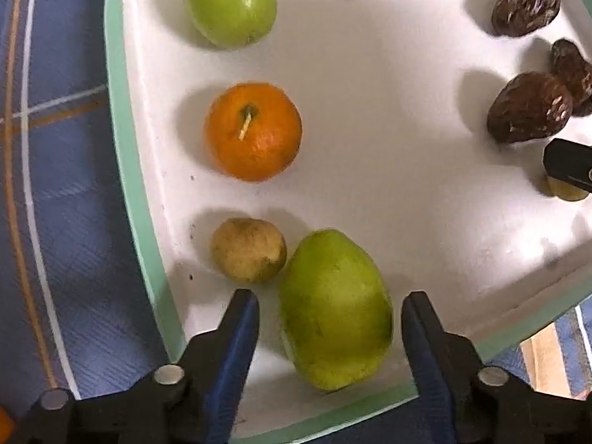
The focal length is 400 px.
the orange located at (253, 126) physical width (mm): 34
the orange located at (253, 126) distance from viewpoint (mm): 128
